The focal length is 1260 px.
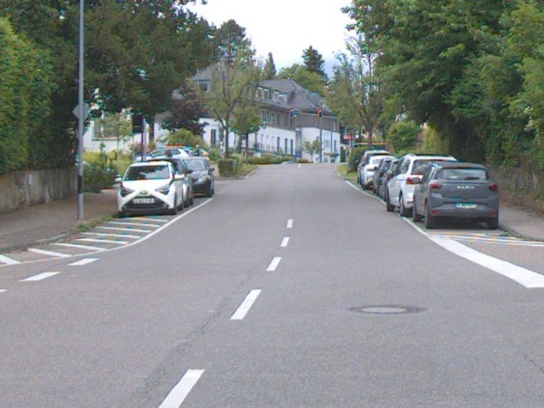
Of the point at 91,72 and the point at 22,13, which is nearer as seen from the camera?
the point at 22,13

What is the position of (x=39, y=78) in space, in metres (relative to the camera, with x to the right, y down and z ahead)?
(-6.48, -3.38, 36.42)

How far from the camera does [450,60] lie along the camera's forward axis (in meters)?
45.8

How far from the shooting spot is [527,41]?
3597cm

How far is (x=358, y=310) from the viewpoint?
12652 mm

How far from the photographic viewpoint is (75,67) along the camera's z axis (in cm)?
3861

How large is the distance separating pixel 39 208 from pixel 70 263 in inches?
717

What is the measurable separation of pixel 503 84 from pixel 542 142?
3069 millimetres

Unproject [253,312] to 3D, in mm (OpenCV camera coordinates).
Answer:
(-171, 1035, 12922)

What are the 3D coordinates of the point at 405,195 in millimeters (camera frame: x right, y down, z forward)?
(3625, -214, 34465)

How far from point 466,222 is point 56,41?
1526 centimetres

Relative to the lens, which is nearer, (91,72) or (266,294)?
(266,294)

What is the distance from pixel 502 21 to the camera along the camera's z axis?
38869mm

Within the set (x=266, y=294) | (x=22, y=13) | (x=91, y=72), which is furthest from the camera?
(x=91, y=72)

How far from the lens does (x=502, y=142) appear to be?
41.7 metres

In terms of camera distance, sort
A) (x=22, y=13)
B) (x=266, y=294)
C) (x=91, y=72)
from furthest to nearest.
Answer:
(x=91, y=72) → (x=22, y=13) → (x=266, y=294)

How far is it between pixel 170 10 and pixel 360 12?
10.3 m

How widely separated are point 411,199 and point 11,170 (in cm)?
1074

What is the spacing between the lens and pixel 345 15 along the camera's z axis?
50347 millimetres

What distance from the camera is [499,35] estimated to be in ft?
145

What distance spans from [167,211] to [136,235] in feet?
21.6

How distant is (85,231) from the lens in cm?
3125
